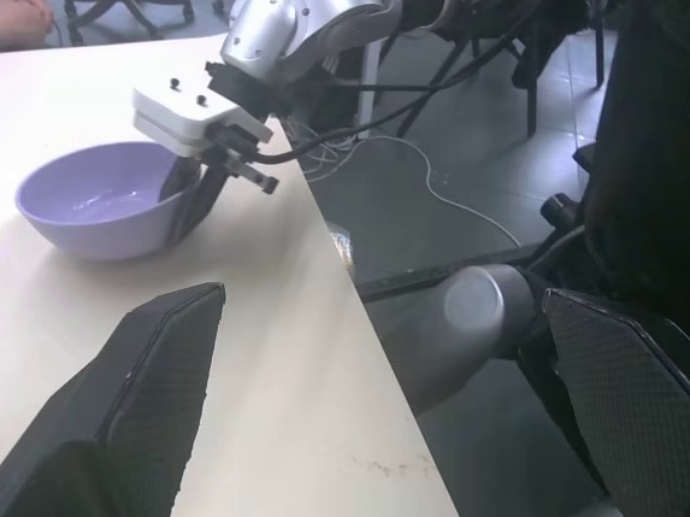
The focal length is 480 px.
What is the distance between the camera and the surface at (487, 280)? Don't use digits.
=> Fifty centimetres
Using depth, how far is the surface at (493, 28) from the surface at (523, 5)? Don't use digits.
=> Three centimetres
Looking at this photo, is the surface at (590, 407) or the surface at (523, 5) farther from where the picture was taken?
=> The surface at (523, 5)
